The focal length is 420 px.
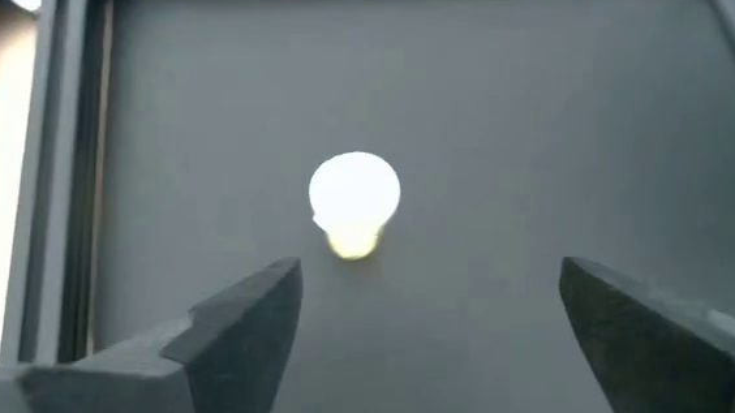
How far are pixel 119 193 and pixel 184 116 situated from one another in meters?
0.046

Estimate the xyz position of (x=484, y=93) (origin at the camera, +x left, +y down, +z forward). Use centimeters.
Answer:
(-6.2, -6.1, 22.2)

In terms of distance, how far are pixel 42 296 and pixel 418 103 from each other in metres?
0.183

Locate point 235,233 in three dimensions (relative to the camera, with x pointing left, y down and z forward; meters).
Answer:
(0.059, 0.012, 0.193)

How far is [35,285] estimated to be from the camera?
0.552 feet

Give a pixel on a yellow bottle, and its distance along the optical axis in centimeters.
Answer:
[356, 202], 14.1 centimeters

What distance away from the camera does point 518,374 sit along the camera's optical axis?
0.591 feet

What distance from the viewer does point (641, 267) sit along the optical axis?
0.648ft

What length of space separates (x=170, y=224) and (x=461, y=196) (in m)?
0.135

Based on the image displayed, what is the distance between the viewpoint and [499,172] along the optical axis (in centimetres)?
20.9

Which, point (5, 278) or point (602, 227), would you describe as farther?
point (602, 227)

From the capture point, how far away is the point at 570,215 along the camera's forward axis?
0.204 m

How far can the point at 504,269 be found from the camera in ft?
0.636

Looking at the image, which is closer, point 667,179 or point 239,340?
point 239,340

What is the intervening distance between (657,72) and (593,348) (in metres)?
0.216

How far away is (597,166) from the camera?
213 mm

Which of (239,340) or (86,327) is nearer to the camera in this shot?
(239,340)

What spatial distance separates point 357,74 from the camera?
0.221 m
